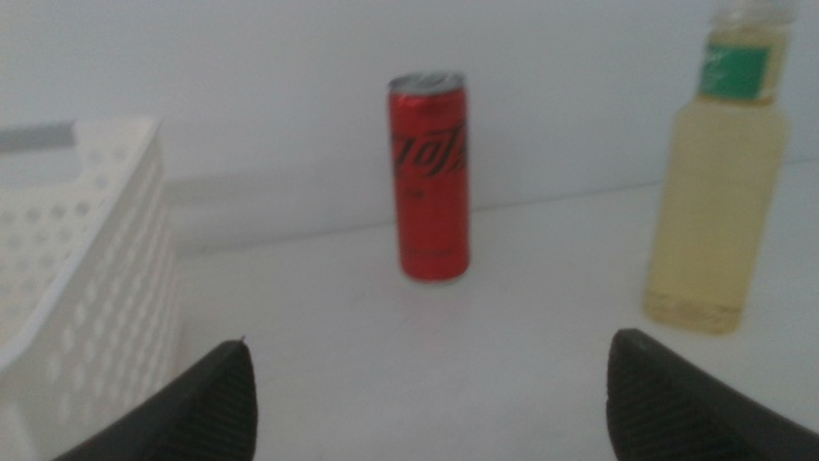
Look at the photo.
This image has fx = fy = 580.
(1) How far does the arm still need to advance before the fingertips are even with the cola can at column 431, row 177?
A) 15.0 centimetres
B) 8.1 centimetres
C) 27.7 centimetres
D) 51.3 centimetres
Solution: C
